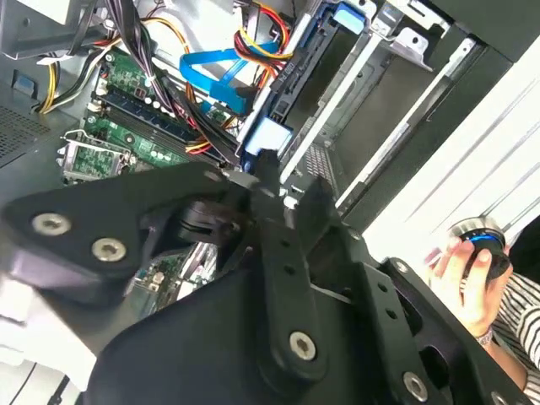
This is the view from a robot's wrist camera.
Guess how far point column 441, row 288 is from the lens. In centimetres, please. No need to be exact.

About 41cm from the camera.

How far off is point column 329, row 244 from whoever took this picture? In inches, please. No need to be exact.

Looks like 5in.

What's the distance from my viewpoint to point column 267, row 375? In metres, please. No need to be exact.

Close to 0.06m.

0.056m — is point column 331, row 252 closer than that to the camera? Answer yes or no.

No.

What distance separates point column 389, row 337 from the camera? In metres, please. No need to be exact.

That's 0.07m.

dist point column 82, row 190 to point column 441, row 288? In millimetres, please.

Somewhere around 431mm.

